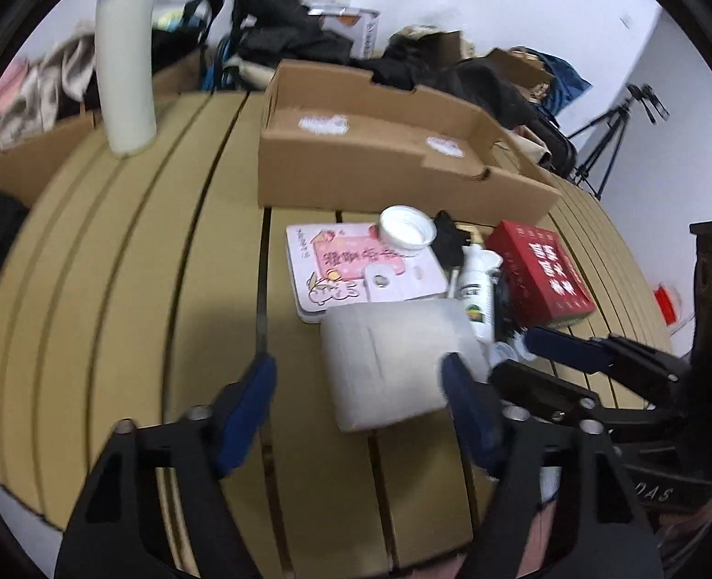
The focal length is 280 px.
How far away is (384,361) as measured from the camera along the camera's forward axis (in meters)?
0.135

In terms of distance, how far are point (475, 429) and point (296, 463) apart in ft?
0.325

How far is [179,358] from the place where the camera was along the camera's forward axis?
0.455 ft

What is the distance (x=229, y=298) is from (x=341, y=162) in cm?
12.3

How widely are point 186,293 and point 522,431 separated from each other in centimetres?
18.8

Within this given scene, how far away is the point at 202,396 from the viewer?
0.132 meters

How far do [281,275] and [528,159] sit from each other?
1.057 ft

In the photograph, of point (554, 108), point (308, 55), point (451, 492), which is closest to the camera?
point (451, 492)

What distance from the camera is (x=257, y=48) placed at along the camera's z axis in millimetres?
351

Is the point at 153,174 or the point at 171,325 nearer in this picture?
the point at 171,325

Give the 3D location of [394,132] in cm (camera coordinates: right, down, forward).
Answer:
(5.1, -21.0, 33.7)

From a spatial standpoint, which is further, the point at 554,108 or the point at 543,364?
the point at 554,108

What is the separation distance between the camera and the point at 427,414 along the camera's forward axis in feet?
0.526

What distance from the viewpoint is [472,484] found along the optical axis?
13.9 centimetres

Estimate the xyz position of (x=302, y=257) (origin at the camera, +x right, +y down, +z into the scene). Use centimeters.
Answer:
(-3.4, -2.0, 17.9)

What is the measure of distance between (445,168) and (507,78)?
59.7 cm

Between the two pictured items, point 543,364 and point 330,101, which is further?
point 330,101

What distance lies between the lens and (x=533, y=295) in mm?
202

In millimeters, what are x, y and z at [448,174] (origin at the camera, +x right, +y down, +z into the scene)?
(77, -95, 215)

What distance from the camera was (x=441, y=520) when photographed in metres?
0.123

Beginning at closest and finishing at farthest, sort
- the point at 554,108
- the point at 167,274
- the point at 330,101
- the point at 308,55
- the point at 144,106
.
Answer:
the point at 167,274
the point at 144,106
the point at 330,101
the point at 308,55
the point at 554,108

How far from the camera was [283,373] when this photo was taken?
0.503 feet

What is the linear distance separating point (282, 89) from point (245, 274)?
270 mm
